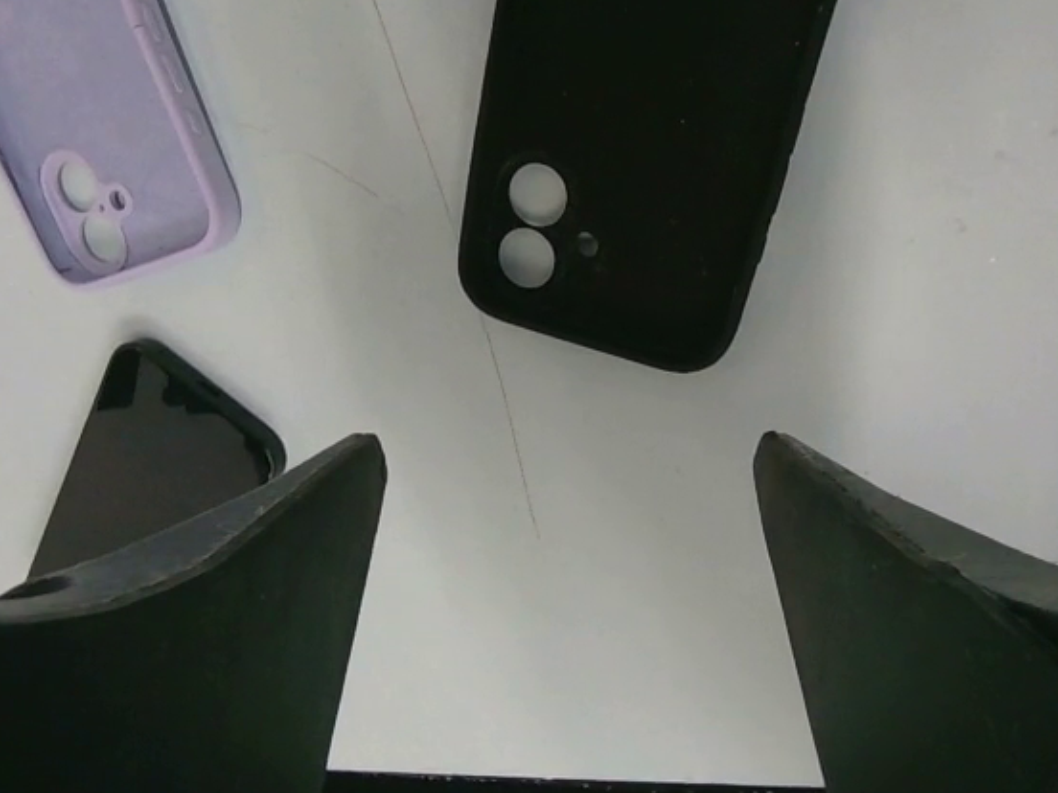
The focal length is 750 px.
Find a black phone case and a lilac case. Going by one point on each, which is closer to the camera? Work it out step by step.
Black phone case: at (662, 27), depth ≈ 17.7 cm
Lilac case: at (64, 45), depth ≈ 23.9 cm
Compare the depths: 17.7 < 23.9
Closer to the camera: black phone case
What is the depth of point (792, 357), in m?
0.195
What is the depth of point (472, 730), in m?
0.269
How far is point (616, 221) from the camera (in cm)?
19.4
